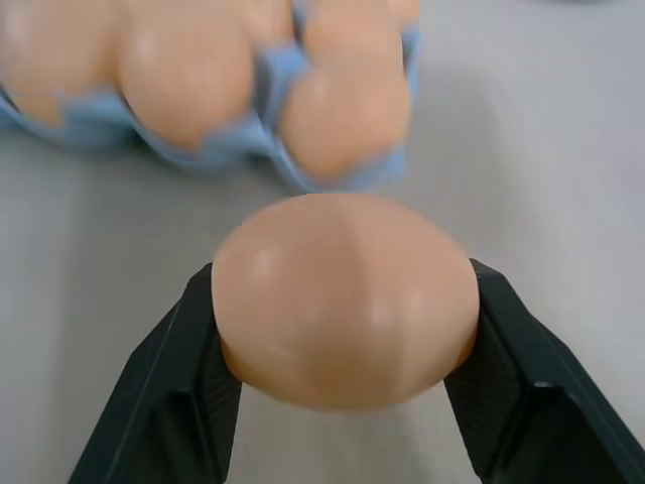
3D distance between the spot at pixel <493, 449> and the loose egg seen at <346, 296> = 3.5cm
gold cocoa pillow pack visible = false
which nearer the spot at pixel <488, 358> vs the spot at pixel <339, 131> = the spot at pixel <488, 358>
